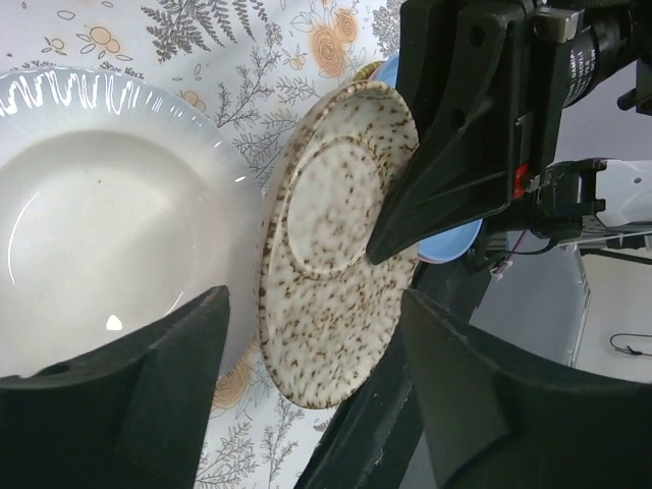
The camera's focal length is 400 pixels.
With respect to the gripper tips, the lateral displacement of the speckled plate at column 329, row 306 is 0.7 centimetres to the right.
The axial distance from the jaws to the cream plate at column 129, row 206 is 8.8 centimetres.
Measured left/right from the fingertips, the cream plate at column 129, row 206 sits 11.1 centimetres to the left.
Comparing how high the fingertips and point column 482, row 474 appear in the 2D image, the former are higher.
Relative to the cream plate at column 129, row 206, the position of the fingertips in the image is lower.
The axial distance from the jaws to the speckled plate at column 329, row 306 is 2.4 centimetres.
